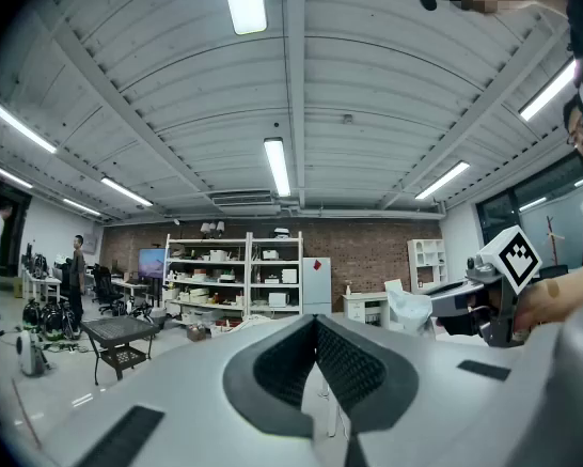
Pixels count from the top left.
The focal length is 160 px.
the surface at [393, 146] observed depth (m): 1.81
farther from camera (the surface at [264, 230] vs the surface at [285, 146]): surface at [264, 230]
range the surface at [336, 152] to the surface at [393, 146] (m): 0.80
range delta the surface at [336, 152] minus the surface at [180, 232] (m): -1.74
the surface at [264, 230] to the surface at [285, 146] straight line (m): 2.06
